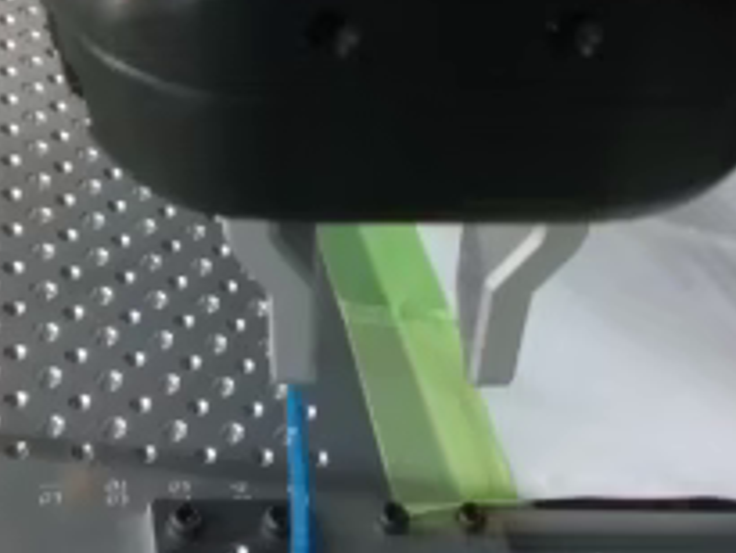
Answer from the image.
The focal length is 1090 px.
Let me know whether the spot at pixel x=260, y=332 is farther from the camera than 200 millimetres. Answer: Yes
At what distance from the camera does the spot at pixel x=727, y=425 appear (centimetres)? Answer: 46.8 centimetres
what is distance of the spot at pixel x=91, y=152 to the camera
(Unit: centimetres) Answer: 44.6 centimetres
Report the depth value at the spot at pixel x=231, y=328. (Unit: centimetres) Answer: 40.5 centimetres
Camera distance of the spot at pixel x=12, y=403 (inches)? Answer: 13.5 inches
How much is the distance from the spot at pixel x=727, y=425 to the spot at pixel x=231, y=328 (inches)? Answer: 8.5 inches
